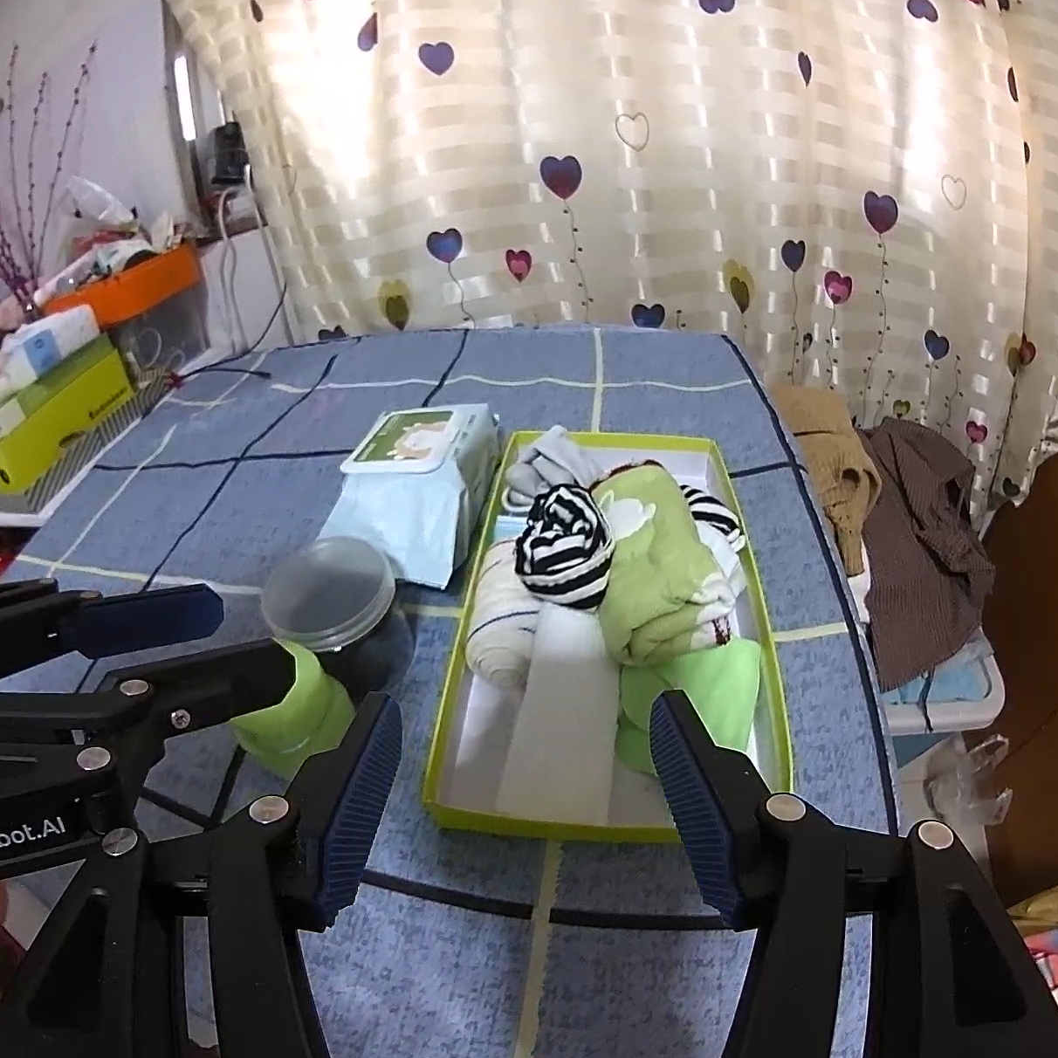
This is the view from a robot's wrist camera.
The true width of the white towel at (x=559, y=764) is 42 mm.
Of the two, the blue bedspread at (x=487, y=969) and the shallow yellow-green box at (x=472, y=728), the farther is the shallow yellow-green box.
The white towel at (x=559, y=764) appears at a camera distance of 217 mm.
